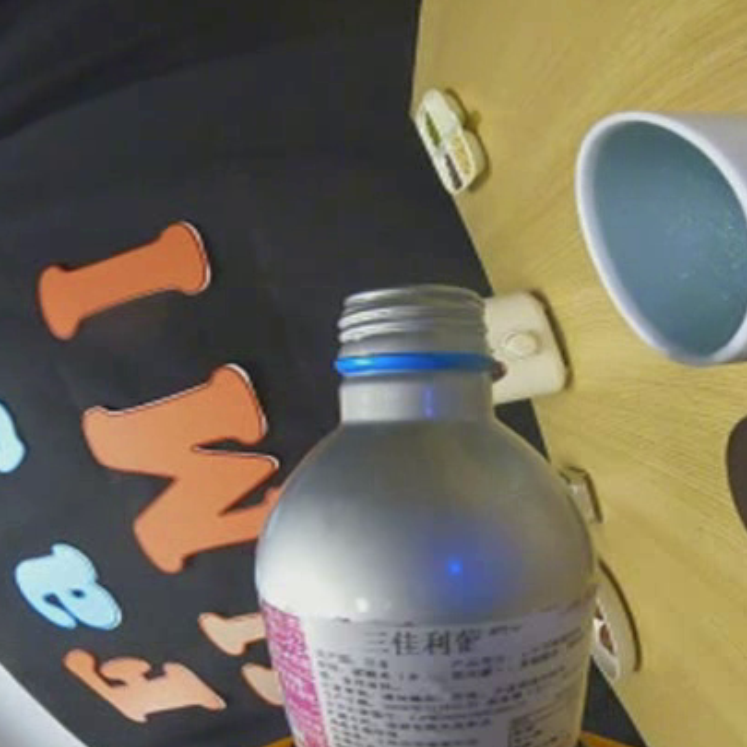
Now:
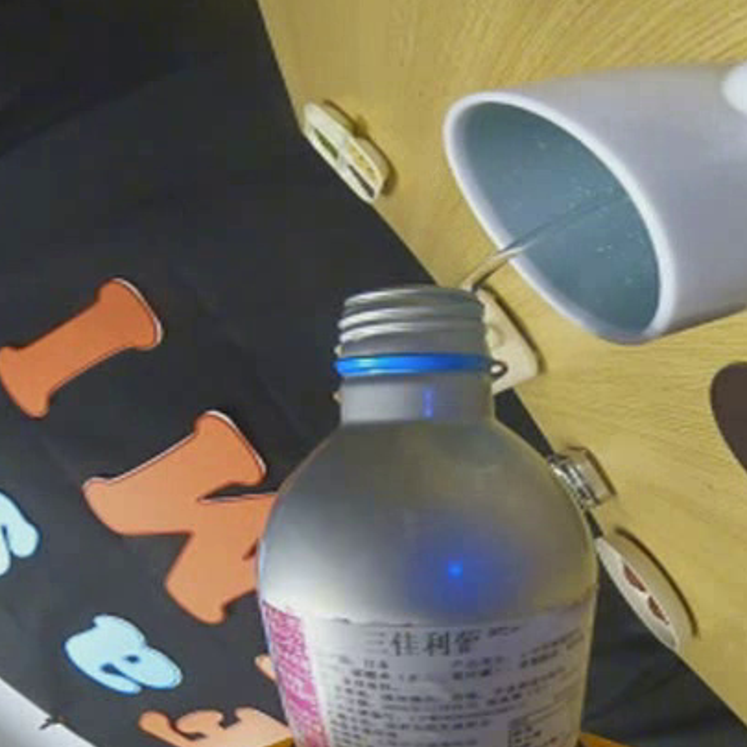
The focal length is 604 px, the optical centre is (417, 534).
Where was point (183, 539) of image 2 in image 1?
[165, 483]
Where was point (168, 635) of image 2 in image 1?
[121, 576]
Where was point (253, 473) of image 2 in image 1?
[254, 431]
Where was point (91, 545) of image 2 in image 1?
[73, 472]
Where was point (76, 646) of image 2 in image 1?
[26, 571]
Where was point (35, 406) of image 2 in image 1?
[64, 328]
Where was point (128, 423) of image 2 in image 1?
[147, 360]
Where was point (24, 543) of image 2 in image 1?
[8, 459]
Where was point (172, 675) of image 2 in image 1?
[112, 617]
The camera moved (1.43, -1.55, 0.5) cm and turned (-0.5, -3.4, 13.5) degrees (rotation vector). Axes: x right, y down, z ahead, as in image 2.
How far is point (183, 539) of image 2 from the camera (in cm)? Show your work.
Match in image 1: (165, 483)
Lens distortion: too large to triangulate
Depth ≈ 78.2 cm
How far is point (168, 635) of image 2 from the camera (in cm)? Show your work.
Match in image 1: (121, 576)
Lens distortion: too large to triangulate
Depth ≈ 86.5 cm
